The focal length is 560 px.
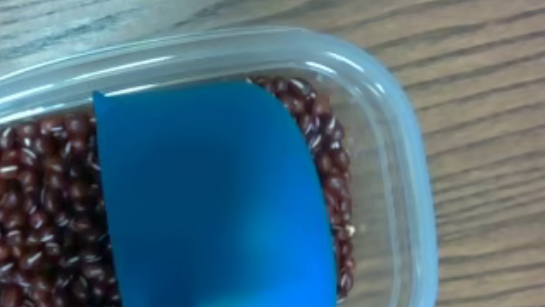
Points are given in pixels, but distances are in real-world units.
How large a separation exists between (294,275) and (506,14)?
17.6cm

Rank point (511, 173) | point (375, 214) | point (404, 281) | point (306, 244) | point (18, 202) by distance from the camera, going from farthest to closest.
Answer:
point (511, 173)
point (375, 214)
point (404, 281)
point (18, 202)
point (306, 244)

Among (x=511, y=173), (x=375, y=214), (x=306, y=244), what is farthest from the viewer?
(x=511, y=173)

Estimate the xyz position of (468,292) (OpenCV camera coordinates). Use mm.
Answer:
(86, 63, 266)

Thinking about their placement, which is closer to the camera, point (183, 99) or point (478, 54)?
point (183, 99)

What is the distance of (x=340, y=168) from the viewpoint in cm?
20.0

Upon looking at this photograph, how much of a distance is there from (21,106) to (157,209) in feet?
0.153

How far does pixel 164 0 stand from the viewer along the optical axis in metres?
0.221

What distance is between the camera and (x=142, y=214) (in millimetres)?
127

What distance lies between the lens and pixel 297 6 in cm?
23.6

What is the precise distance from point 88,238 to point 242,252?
0.197 ft

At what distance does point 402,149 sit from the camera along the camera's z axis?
0.573 ft

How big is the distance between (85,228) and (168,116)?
5.3cm

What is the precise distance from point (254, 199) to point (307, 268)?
0.021m

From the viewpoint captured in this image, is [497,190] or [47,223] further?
[497,190]

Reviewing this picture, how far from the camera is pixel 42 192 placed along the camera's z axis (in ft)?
0.529

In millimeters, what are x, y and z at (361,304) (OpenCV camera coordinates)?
(38, 66, 251)

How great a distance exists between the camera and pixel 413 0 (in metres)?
0.249

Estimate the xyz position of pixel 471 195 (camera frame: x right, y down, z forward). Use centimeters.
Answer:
(8.4, 1.9, 26.3)

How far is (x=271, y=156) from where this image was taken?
14.0cm

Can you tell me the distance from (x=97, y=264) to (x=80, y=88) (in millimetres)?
58

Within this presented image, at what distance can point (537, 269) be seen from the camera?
275mm

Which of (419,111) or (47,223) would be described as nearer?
(47,223)
